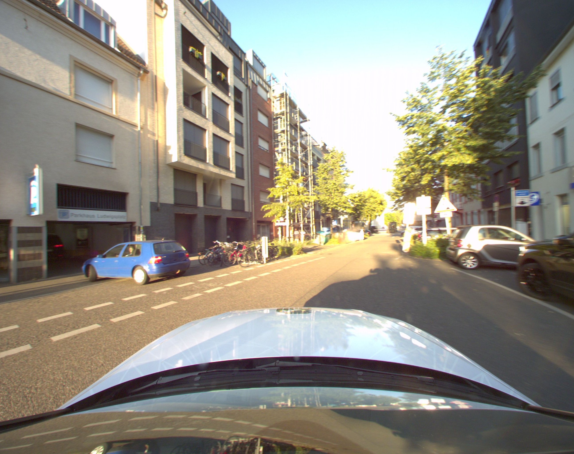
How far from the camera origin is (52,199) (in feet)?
28.3

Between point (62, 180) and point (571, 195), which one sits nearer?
point (62, 180)

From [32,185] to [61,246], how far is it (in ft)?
22.4

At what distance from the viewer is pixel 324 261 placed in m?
10.3

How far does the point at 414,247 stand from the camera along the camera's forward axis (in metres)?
11.7

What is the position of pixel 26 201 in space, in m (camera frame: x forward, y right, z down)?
(8.00, -9.86, -0.90)

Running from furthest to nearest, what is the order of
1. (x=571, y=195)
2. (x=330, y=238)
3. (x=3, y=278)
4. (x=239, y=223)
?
1. (x=330, y=238)
2. (x=239, y=223)
3. (x=571, y=195)
4. (x=3, y=278)

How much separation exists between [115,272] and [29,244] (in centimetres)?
388

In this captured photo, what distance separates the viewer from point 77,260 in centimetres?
1329

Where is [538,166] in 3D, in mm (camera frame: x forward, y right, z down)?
(13665, 15732, -3732)

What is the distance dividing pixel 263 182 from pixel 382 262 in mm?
15818

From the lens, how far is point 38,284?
757 cm

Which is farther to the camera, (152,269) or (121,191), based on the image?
(121,191)

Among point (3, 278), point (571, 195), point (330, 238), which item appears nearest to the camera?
point (3, 278)

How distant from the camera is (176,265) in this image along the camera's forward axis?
7.48 meters

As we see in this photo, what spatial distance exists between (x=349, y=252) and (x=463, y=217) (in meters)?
26.1

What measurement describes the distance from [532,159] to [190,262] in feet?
68.7

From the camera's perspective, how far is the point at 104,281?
26.4 feet

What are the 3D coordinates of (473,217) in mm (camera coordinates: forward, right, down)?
(25569, 21736, -998)

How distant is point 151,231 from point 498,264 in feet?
51.2

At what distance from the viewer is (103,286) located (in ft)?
23.5

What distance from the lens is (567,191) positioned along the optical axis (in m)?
11.0

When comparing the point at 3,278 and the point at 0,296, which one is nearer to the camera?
the point at 0,296
